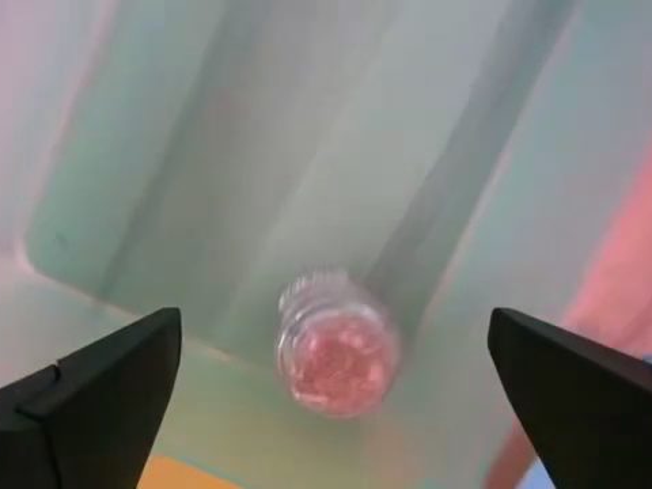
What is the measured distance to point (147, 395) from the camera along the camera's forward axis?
0.09 m

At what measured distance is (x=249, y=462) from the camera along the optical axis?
189mm

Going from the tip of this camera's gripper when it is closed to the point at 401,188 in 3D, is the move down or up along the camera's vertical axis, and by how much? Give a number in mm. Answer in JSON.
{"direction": "up", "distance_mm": 43}

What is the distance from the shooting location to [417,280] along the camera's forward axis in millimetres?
189

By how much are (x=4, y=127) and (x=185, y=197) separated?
7.6 cm

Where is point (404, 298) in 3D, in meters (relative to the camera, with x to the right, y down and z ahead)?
(0.033, 0.023, 0.189)

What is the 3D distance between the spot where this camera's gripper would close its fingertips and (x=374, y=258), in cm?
7.9

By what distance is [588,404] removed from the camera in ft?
0.26

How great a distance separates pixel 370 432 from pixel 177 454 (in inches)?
3.32

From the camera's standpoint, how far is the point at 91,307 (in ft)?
0.58

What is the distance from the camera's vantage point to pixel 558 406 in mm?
85

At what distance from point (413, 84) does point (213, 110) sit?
0.268 feet

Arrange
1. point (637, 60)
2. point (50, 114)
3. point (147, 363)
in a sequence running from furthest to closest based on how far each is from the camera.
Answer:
point (637, 60) > point (50, 114) > point (147, 363)

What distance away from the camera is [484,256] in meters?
0.19

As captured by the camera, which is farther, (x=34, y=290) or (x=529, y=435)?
(x=34, y=290)

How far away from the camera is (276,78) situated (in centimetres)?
17.6

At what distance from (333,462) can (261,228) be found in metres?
0.11

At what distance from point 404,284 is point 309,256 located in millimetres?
42

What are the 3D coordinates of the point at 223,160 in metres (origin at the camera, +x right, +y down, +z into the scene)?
(-0.042, -0.034, 0.177)

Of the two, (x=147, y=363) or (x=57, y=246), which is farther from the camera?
(x=57, y=246)

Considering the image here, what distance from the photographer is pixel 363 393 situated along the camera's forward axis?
128 millimetres

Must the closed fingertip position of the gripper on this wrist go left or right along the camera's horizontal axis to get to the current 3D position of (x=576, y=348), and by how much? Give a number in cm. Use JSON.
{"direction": "right", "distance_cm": 4.3}

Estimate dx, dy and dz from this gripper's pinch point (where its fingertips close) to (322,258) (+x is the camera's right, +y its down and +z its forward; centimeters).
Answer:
(-0.5, -1.4, 7.4)

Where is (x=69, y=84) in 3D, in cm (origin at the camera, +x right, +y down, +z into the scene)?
(-10.1, -6.3, 16.7)

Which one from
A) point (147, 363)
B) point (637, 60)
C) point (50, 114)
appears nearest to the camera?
point (147, 363)

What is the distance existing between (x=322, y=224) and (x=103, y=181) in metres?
0.09

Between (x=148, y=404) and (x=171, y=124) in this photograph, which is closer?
(x=148, y=404)
